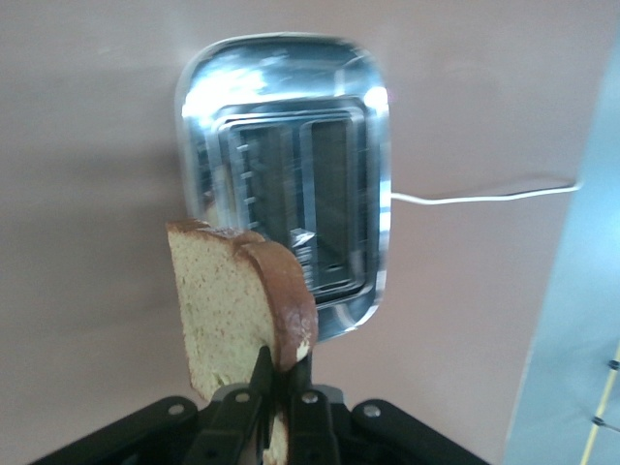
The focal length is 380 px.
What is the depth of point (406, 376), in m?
0.664
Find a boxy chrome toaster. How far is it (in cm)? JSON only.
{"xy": [283, 111], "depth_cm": 26.3}
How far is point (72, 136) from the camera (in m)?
0.373
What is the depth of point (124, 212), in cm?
41.2
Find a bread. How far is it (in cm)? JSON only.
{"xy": [246, 300], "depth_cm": 15.5}
